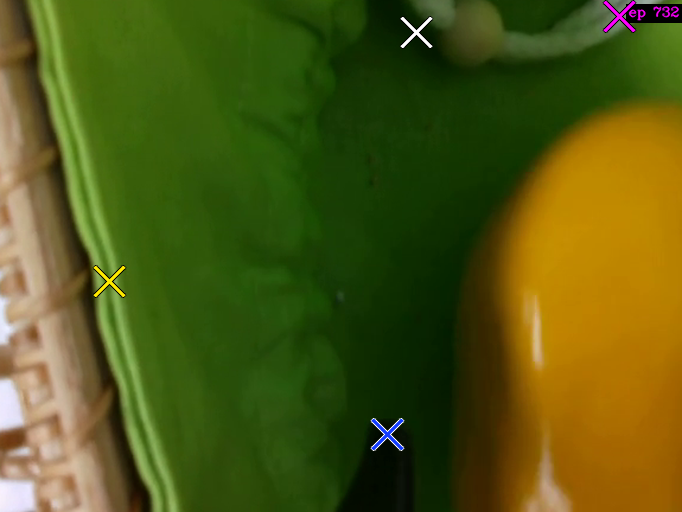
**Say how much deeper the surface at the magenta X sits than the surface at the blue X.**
5.3 cm

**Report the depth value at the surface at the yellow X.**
9.7 cm

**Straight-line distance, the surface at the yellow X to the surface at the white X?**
10.3 cm

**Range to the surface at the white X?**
16.8 cm

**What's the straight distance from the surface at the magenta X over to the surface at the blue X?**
11.3 cm

